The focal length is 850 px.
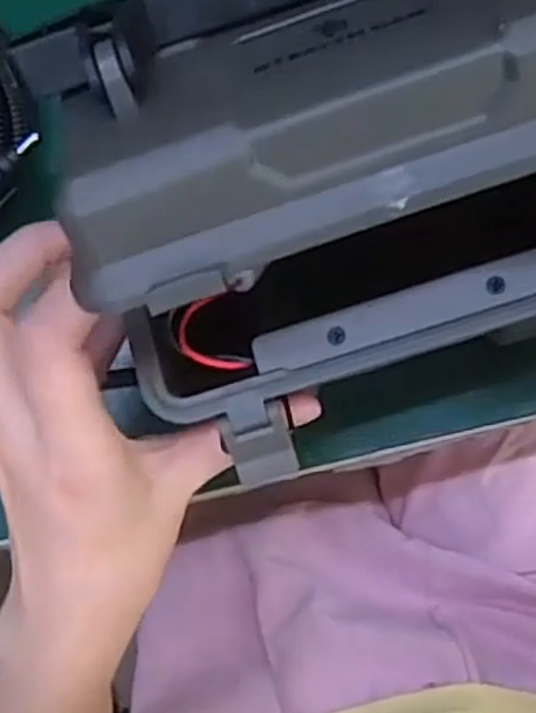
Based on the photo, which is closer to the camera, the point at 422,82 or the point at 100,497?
the point at 422,82

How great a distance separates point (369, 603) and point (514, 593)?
0.252 ft

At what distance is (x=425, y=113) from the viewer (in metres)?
0.207

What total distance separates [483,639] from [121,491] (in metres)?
0.260

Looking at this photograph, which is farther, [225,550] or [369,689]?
[225,550]

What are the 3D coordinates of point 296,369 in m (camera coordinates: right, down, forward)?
(0.009, 0.004, 0.273)

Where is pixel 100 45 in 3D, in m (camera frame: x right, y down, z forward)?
(-0.043, -0.080, 0.224)

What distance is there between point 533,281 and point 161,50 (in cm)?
13.3

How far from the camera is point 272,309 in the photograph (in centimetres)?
34.9

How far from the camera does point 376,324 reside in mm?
273

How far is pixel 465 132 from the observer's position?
0.690ft

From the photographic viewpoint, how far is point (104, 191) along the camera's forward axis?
0.676 ft

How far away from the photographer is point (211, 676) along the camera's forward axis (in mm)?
474

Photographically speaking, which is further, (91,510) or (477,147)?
(91,510)

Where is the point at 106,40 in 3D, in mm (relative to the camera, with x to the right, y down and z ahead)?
(-42, -82, 224)

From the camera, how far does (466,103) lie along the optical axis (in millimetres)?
207

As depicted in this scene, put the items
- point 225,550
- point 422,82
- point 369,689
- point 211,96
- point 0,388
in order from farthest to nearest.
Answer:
point 225,550, point 369,689, point 0,388, point 211,96, point 422,82

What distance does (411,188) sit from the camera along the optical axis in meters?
0.211

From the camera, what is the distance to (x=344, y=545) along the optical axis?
1.540 feet

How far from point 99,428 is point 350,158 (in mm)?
108

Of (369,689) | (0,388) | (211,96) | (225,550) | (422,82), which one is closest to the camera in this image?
(422,82)

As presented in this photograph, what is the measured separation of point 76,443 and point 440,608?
27.7 centimetres
